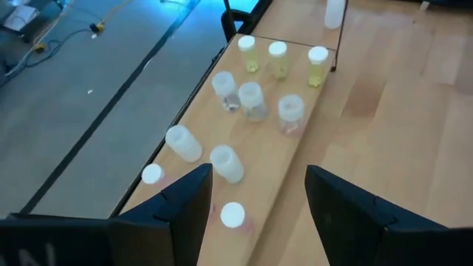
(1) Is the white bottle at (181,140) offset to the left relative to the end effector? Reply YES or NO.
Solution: YES
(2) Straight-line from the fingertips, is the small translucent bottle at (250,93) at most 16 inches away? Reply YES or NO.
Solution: YES
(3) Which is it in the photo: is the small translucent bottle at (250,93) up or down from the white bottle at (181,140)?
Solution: up
